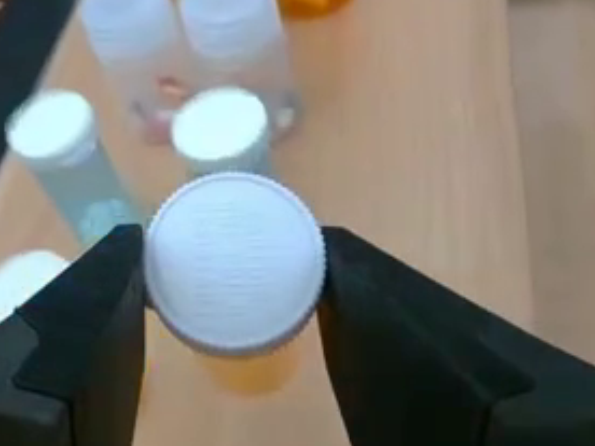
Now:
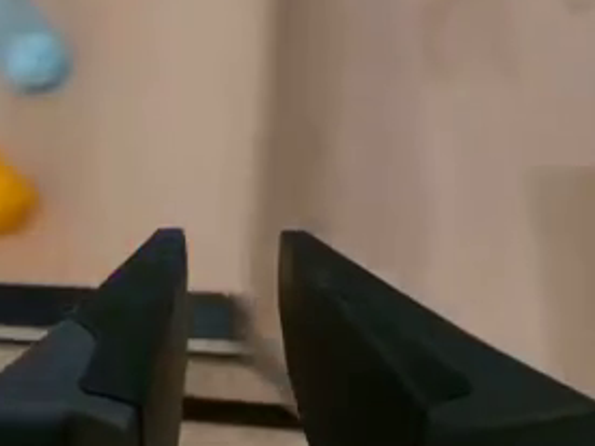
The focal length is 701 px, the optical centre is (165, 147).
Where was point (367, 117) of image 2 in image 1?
[549, 312]
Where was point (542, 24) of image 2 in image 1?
out of view
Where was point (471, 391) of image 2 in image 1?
on the gripper
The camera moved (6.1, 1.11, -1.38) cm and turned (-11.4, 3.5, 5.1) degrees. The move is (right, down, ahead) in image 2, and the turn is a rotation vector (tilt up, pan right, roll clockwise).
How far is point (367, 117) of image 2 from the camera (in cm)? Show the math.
Match in image 1: (549, 312)
Lens distortion: small
With the camera's turn undone = (549, 312) rotated by (11.4, -3.5, -5.1) degrees = (494, 136)
Disparity in x = 494 - 367 = 127 px
Pixels from centre = 494 - 165 = 329 px
Depth = (focal length · move right - pixels from centre · move ahead) / disparity = (701 · 6.1 - 329 · (-1.38)) / 127 = (4276.1 - (-454.02)) / 127 = 4730.12 / 127 = 37.2 cm
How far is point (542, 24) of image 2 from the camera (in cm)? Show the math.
Match in image 1: out of view, so can't triangulate
Depth by eye ≈ 36.2 cm
